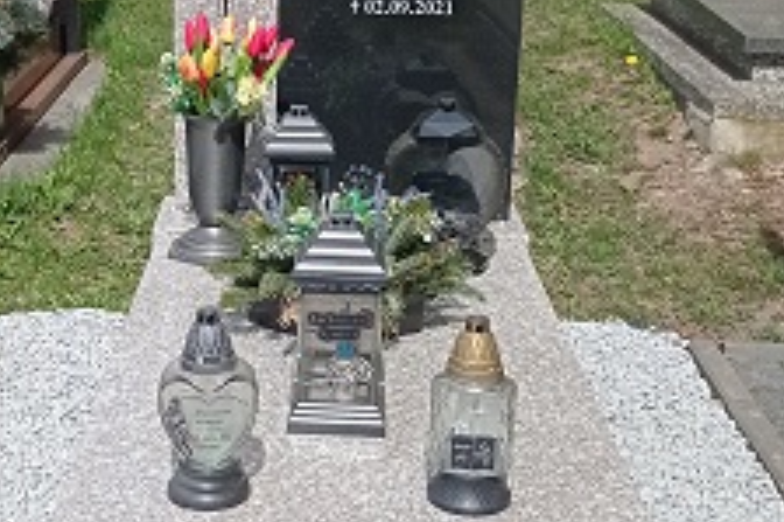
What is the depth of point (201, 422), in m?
2.224
